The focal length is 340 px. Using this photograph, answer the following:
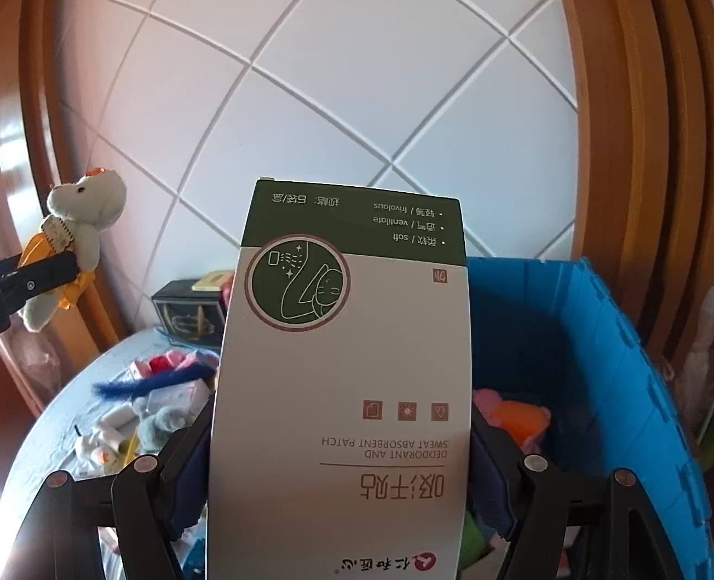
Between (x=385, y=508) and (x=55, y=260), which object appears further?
(x=55, y=260)

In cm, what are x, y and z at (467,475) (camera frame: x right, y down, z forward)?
(3.4, 5.5, 8.6)

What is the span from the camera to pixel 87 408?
27.45 inches

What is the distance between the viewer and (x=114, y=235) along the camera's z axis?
943 millimetres

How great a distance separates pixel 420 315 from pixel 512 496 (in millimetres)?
59

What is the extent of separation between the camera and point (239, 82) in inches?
26.68

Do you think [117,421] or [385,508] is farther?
[117,421]

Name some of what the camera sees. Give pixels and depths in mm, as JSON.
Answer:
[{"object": "blue crate", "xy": [594, 346], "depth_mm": 405}]

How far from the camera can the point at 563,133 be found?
2.017ft

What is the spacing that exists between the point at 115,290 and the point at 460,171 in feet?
4.021

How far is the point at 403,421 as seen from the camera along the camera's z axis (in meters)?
0.090

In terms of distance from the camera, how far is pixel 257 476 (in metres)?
0.080

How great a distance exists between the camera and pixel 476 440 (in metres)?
0.086

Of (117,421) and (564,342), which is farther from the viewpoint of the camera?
(117,421)

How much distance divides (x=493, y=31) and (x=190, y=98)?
75.4 centimetres

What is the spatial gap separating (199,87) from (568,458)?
3.643 feet

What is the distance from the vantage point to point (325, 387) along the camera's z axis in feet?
0.303

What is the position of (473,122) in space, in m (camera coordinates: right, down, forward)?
(0.260, -0.370, 0.653)
